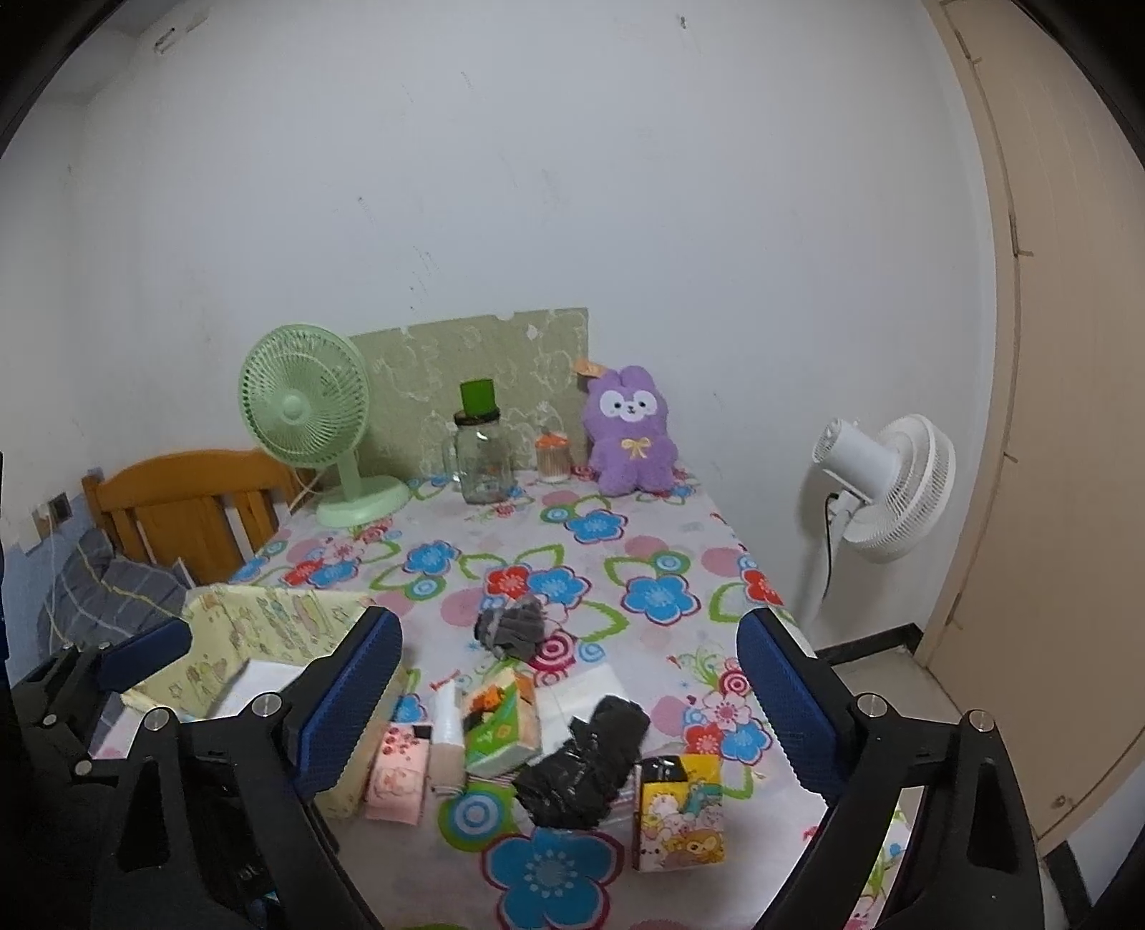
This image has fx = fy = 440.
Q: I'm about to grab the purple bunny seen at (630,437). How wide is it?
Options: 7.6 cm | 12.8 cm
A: 12.8 cm
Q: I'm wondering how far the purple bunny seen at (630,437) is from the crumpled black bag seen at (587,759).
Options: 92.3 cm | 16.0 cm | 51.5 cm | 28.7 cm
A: 51.5 cm
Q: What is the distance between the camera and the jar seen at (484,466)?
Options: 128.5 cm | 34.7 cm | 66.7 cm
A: 66.7 cm
